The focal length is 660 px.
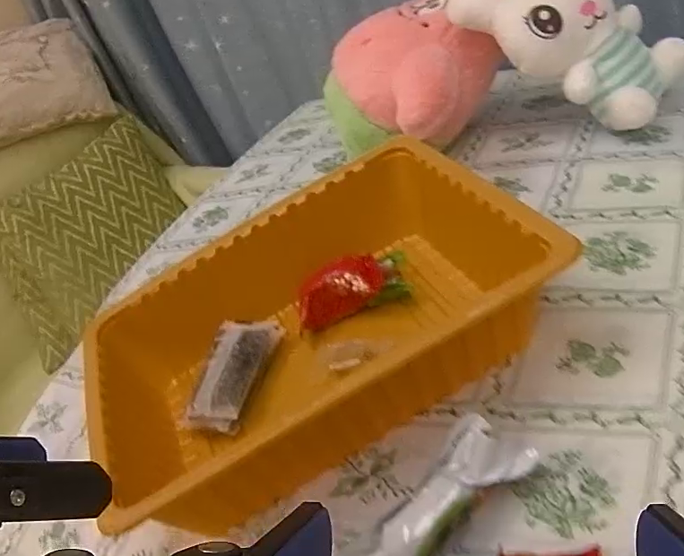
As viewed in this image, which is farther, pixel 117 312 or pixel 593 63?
pixel 593 63

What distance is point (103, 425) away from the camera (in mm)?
354

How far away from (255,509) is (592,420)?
0.592 feet

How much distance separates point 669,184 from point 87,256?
111.2 centimetres

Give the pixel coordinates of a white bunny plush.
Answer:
(567,31)

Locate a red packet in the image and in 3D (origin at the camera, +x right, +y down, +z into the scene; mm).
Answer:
[339, 291], at (-2, 9, 430)

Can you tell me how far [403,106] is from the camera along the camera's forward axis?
0.502m

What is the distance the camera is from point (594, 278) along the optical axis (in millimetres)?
383

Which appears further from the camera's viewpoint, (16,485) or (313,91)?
(313,91)

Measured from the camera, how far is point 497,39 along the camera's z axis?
1.698 ft

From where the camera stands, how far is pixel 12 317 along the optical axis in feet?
4.287

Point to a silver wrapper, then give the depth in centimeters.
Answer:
(451, 498), 27.8 centimeters

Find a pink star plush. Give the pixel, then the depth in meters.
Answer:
(415, 58), 0.517 meters

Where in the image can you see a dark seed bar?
(231, 372)

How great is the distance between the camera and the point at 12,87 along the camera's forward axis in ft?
4.240

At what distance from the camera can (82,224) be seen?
1269 millimetres

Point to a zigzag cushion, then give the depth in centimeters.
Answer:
(74,220), 126.4 centimeters

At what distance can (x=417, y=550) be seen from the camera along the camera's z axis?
0.879 feet

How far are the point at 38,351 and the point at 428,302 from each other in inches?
45.86

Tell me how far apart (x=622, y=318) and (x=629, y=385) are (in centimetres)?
5.0

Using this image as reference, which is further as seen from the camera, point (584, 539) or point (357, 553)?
point (357, 553)

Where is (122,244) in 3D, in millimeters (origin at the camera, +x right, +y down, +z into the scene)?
(-444, -74, 1301)

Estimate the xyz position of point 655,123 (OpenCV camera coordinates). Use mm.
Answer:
(260, -138, 516)
